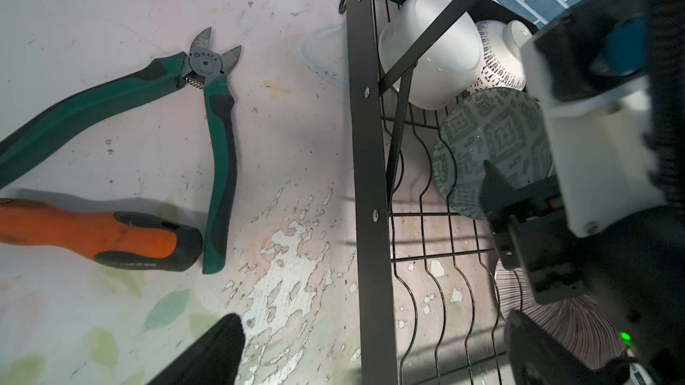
Would a person facing the camera need to reach to their left to get the patterned bowl @ (x=493, y=129)?
=> yes
Would the centre of the photo get closer to the white bowl @ (x=448, y=68) if the white bowl @ (x=448, y=68) were nudged slightly rightward?
=> no
